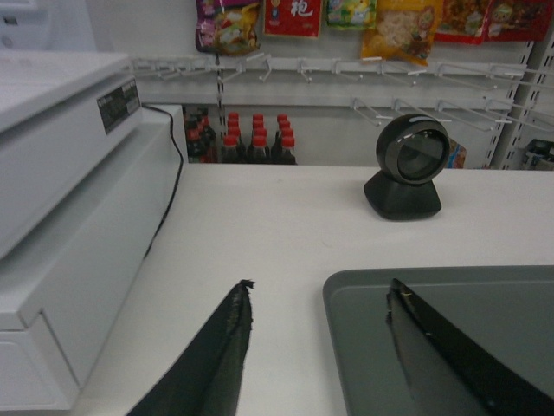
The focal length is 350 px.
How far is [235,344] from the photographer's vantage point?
0.081 meters

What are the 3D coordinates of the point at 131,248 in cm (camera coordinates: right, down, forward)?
(-14.7, 3.3, 33.8)

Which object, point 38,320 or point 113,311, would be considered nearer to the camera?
point 38,320

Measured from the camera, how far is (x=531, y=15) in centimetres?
89.9

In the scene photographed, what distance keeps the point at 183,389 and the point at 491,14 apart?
3.831 feet

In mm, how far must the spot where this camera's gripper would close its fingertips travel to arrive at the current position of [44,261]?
196

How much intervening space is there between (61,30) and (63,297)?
1.281 ft

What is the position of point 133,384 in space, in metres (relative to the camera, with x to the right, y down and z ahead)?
(-0.115, 0.131, 0.266)

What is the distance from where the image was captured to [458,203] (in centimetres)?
52.5

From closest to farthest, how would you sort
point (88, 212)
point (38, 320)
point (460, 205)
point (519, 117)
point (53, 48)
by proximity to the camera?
point (38, 320), point (88, 212), point (53, 48), point (460, 205), point (519, 117)

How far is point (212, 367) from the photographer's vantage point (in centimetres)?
6.8

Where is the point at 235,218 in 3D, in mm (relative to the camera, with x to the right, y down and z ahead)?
(-64, 6, 473)

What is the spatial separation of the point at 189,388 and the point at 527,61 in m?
1.316

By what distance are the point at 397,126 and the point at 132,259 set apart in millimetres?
347

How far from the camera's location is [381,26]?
35.71 inches

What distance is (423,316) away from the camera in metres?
0.082

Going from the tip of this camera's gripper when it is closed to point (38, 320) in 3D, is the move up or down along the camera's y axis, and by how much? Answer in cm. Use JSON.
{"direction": "down", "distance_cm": 3.9}

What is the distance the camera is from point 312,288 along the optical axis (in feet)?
1.190

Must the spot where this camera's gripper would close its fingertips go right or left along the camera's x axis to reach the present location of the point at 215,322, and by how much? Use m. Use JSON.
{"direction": "left", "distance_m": 0.024}

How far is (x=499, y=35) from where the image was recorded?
939 mm

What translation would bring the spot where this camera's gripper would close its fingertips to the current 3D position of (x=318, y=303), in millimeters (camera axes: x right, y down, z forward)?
(26, 66, 243)

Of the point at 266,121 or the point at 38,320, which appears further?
the point at 266,121

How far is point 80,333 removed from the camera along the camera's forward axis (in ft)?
0.801

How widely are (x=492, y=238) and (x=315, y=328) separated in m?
0.285

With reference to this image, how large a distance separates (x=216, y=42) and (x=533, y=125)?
0.989 metres

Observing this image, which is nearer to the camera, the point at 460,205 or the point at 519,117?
the point at 460,205

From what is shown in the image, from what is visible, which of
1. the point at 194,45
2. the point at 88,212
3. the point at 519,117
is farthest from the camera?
the point at 519,117
